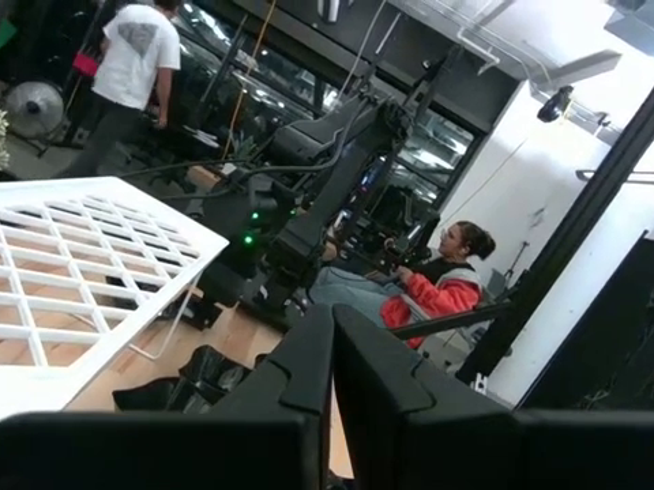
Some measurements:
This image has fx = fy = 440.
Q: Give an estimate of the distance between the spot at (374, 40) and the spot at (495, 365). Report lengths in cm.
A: 375
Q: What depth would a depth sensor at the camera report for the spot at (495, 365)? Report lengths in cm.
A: 76
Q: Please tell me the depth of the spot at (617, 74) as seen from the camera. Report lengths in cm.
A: 341
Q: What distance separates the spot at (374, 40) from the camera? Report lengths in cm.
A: 393
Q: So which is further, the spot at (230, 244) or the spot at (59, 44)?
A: spot at (59, 44)
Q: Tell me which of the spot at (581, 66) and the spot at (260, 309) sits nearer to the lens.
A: spot at (260, 309)
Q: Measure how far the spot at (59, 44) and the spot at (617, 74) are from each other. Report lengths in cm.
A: 445
